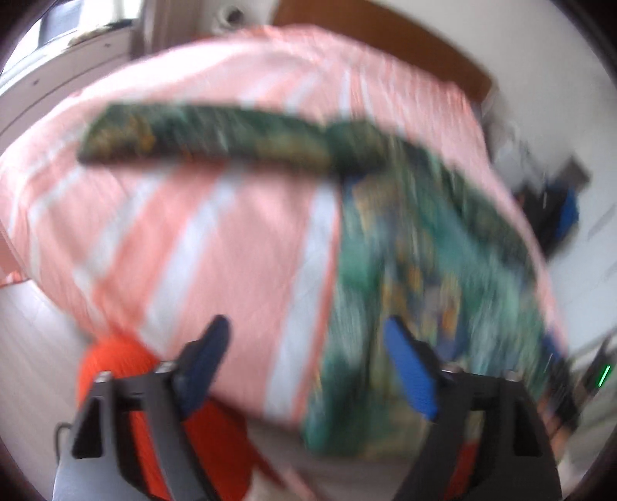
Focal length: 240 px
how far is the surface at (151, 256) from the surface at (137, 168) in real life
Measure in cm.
13.1 cm.
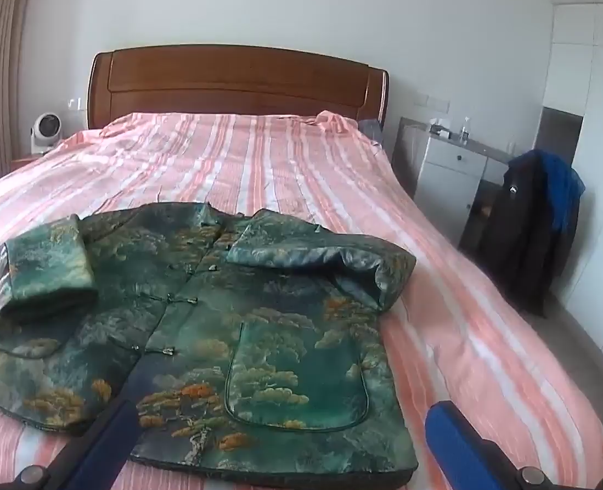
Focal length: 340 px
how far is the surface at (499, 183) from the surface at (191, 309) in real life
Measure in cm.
215.4 cm.
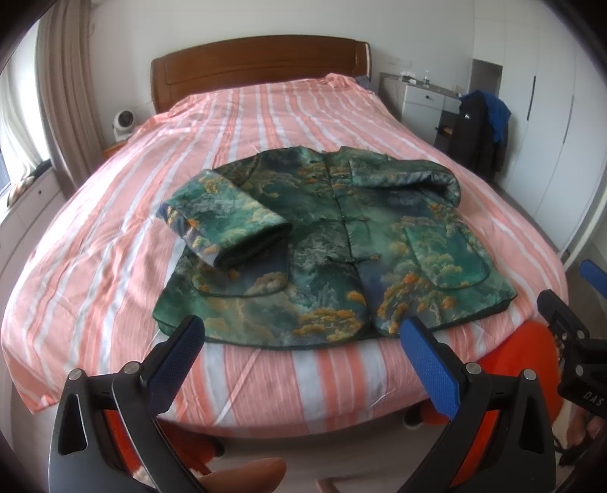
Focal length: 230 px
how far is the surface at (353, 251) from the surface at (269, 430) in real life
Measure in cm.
29.8 cm.
